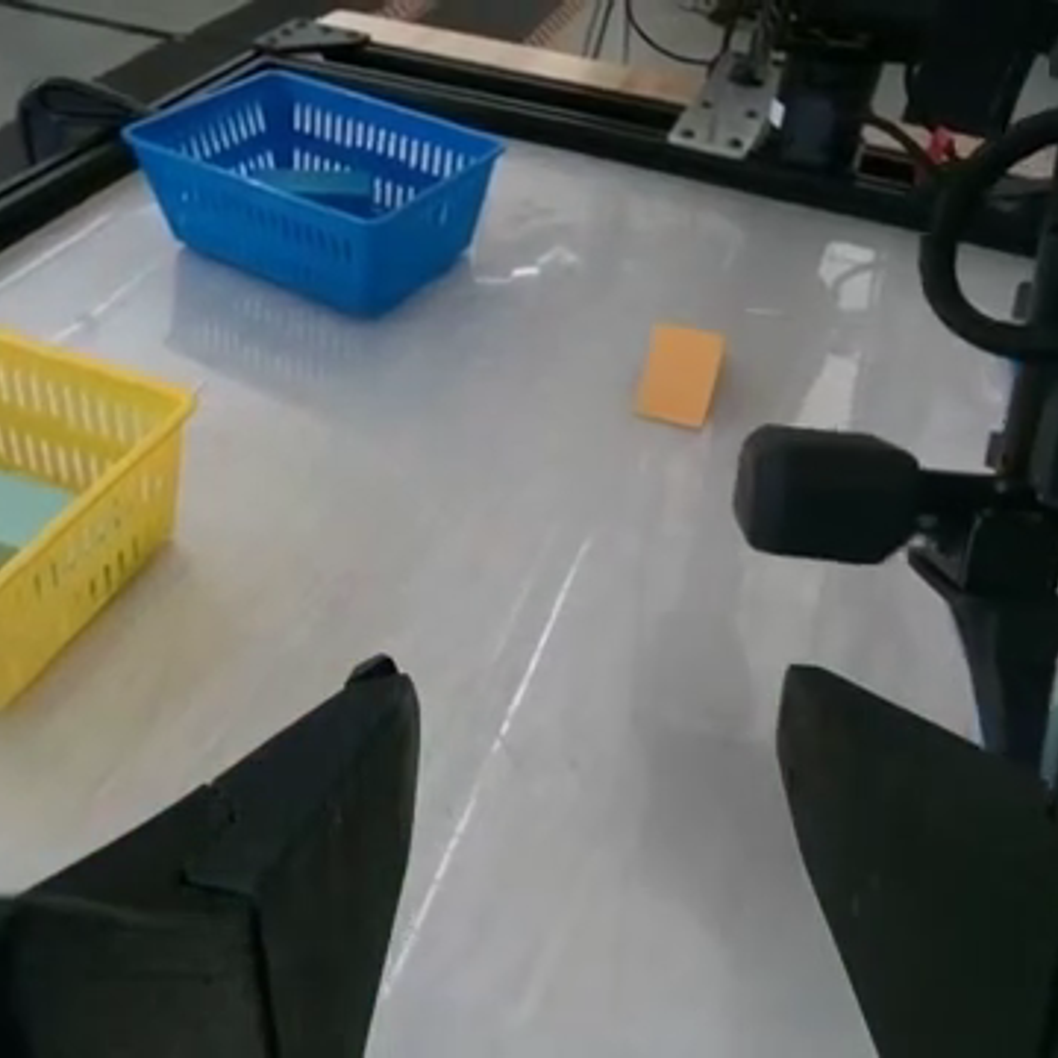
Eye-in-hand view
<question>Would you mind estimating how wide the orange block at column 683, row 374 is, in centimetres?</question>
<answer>roughly 3.2 cm</answer>
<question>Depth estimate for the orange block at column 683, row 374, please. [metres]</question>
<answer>roughly 0.408 m</answer>
